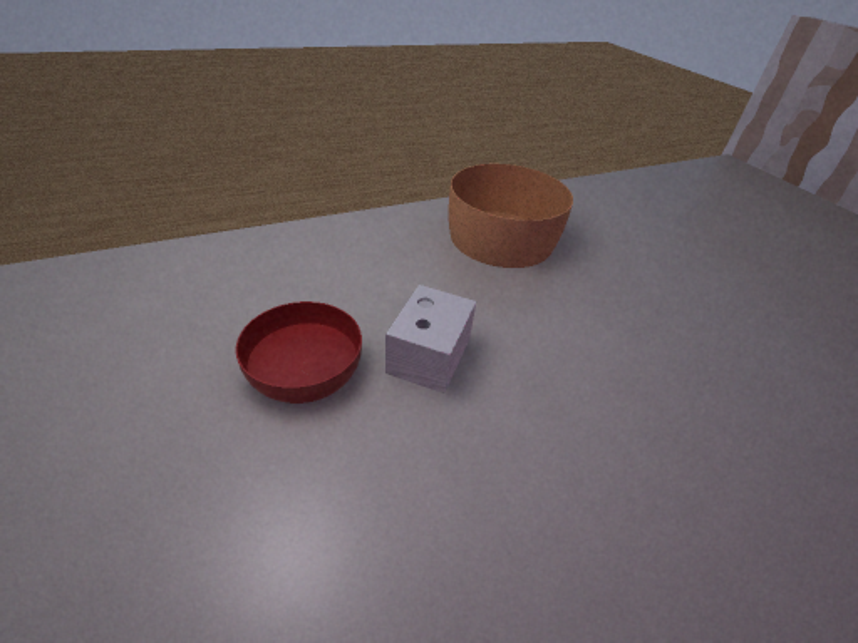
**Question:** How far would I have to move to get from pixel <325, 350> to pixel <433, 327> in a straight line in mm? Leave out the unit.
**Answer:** 112

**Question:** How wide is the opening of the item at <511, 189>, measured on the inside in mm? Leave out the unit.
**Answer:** 156

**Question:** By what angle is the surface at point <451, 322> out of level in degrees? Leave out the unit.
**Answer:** 0

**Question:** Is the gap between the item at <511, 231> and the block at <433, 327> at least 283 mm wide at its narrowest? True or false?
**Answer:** false

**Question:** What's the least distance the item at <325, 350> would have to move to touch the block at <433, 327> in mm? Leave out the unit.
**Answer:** 23

